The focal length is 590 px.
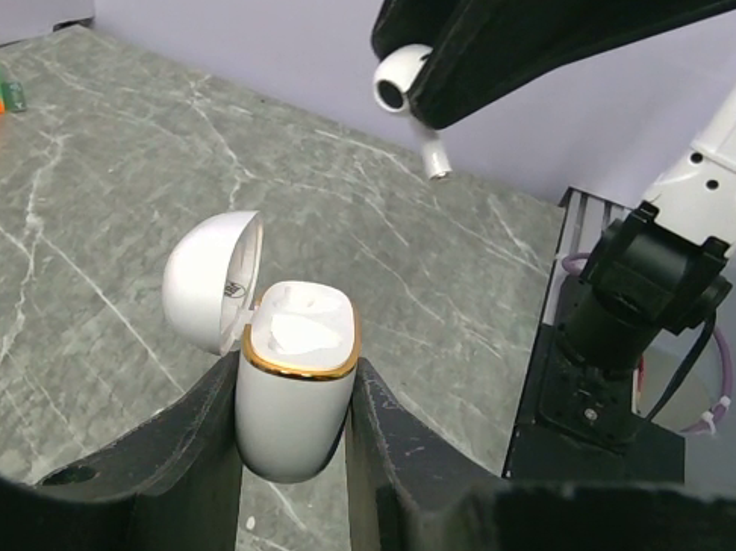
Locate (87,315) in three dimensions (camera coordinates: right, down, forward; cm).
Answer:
(-21.0, 3.0, 42.8)

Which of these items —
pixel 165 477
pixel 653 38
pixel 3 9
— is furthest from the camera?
pixel 3 9

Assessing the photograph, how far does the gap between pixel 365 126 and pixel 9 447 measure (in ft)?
1.93

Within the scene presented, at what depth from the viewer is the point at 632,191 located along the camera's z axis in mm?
732

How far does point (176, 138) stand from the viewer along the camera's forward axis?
0.64 m

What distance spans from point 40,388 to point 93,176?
0.847ft

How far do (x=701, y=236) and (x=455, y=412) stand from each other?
7.90 inches

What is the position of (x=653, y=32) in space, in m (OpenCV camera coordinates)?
(0.058, -0.049, 0.126)

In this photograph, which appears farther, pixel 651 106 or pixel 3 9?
pixel 3 9

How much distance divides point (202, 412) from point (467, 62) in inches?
3.28

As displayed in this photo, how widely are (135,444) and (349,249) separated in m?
0.48

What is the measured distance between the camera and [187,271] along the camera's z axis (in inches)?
4.16

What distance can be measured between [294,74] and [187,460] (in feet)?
2.53

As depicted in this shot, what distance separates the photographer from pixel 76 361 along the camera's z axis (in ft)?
1.30

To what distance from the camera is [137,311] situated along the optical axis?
444 millimetres

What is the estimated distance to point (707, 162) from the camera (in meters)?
0.38

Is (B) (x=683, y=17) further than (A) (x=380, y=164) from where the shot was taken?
No

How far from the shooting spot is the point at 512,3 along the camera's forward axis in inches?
4.31

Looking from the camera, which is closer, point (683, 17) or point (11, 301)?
point (683, 17)

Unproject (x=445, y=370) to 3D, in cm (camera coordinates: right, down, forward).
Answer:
(6.1, 7.5, 47.3)

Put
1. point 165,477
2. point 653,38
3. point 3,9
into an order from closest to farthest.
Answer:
point 165,477, point 653,38, point 3,9

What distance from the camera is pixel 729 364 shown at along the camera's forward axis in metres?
0.55

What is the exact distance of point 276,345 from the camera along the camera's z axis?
0.11 metres
